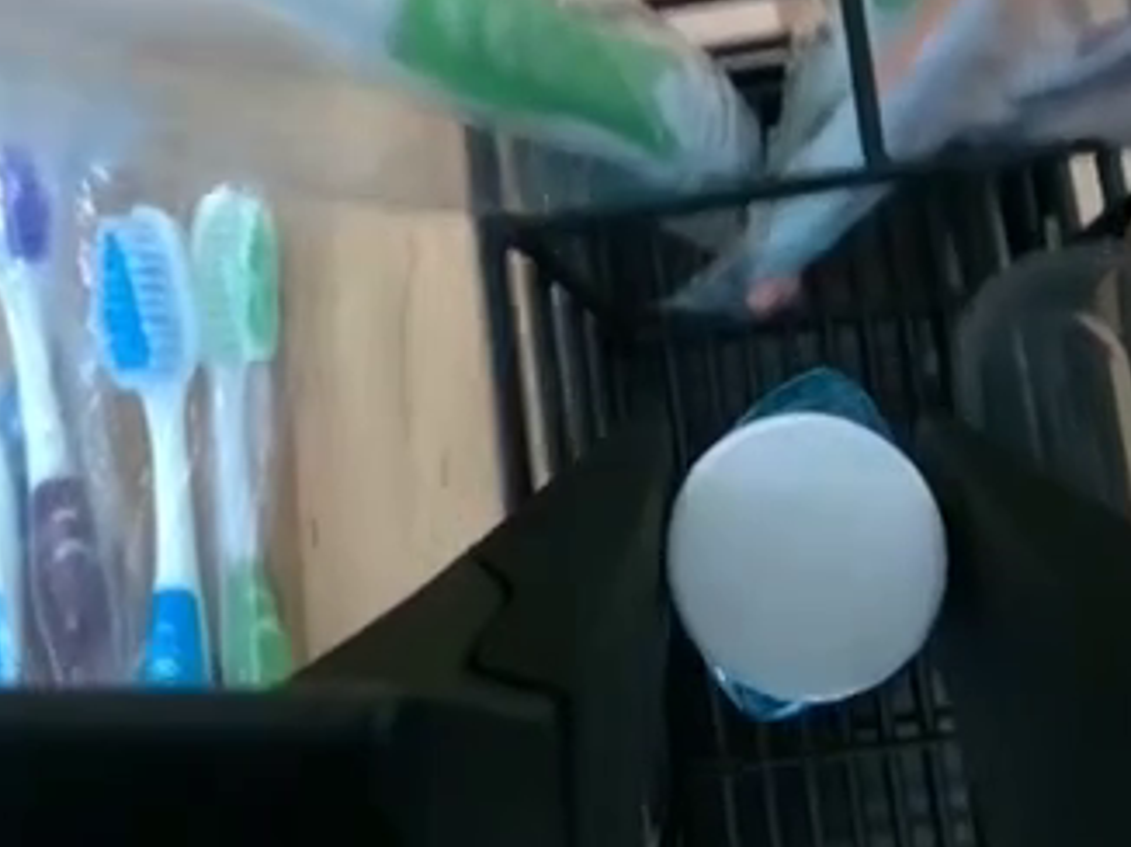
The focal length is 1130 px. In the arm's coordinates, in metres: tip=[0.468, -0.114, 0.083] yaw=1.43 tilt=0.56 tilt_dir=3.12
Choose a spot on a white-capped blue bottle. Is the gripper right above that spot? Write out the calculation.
White-capped blue bottle: at (810, 557)
Where the gripper would land: (796, 458)
Gap right in the image ≈ 0.000 m
Gap up in the image ≈ -0.008 m
Image right, in the arm's axes = (cos(yaw), sin(yaw)) = (cos(1.43), sin(1.43)) = (0.140, 0.990)
Image up, in the arm's axes = (-sin(yaw), cos(yaw)) = (-0.990, 0.140)
Move = gap right × image right + gap up × image up = 0.000 × (0.140, 0.990) + (-0.008) × (-0.990, 0.140) = (0.008, -0.001) m
Target = tip + move = (0.468, -0.114) + (0.008, -0.001) = (0.476, -0.115) m
Length of the move = √(0.008² + (-0.001)²) = 0.008 m
Lined up (within 0.02 m)? 0.008 < 0.02, so yes
